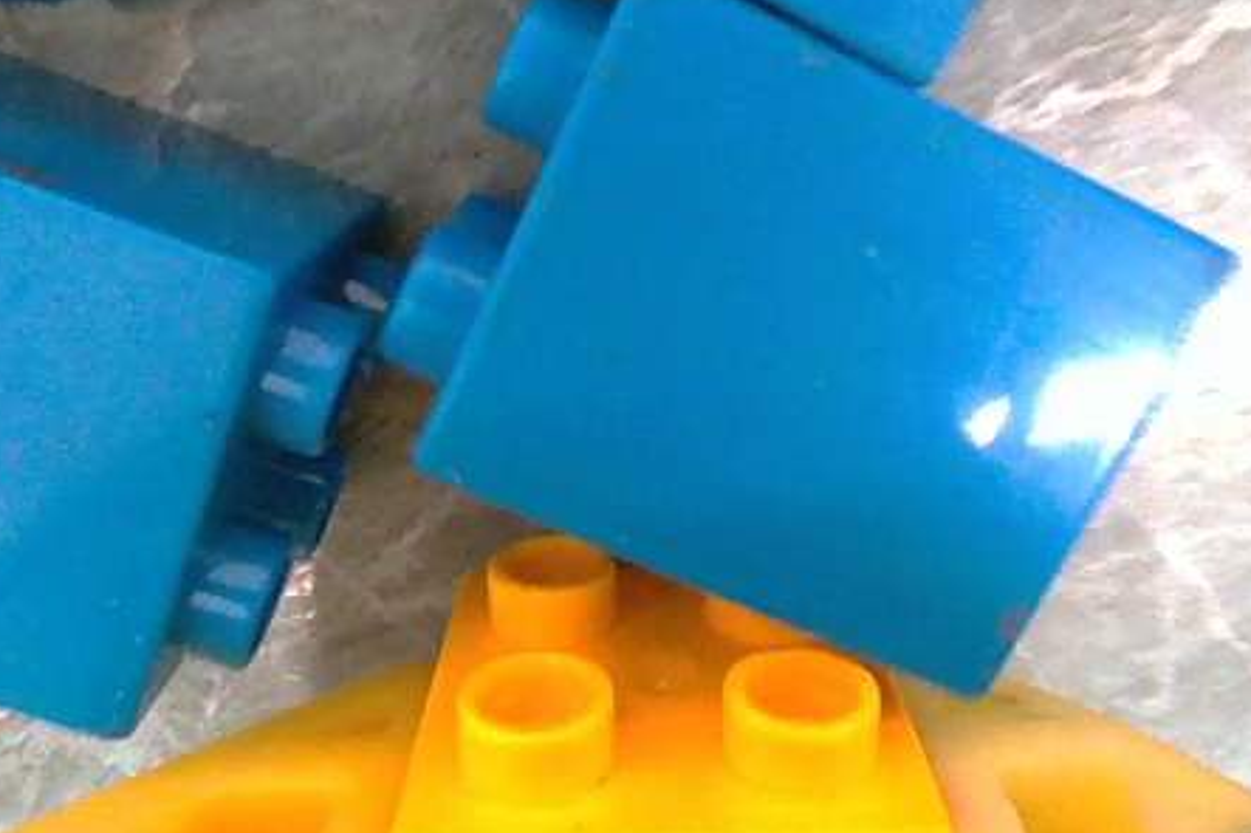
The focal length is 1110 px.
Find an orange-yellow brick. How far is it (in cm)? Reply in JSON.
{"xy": [662, 783], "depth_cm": 6.0}
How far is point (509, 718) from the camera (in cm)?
6.3
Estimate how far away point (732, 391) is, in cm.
6.3
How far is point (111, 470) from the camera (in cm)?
6.3
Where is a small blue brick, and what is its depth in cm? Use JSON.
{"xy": [800, 343], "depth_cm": 6.3}
